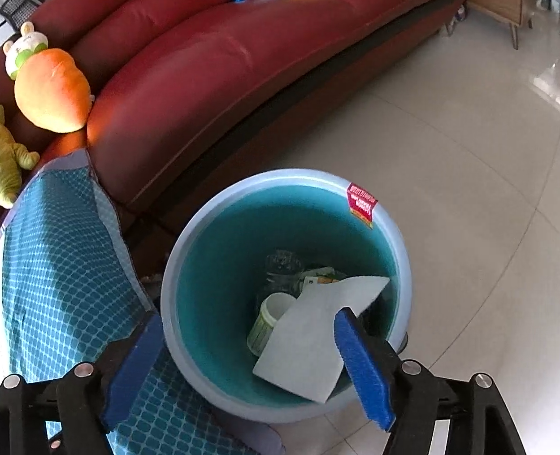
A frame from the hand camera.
Input: If I'm looking through this camera, how far away is the blue patterned cloth at (63, 267)? I need it in mm. No need to be exact.
Output: about 252 millimetres
Input: What's the depth to the spot at pixel (120, 415)? I need it in mm. No need to be exact.
Output: about 54 millimetres
Input: Can you tell how far the spot at pixel (324, 149) is from the camera? I need it in mm. No need to be exact.
Output: about 816 millimetres
Input: Tell me whether the spot at pixel (382, 84) is closer to the camera than the tiled floor at (475, 204).
Output: nope
Input: Need to know how much deeper the red sofa at (215, 88) is than the single teal bin at (207, 384). I need it in mm. No need to be exact.
Output: about 266 millimetres
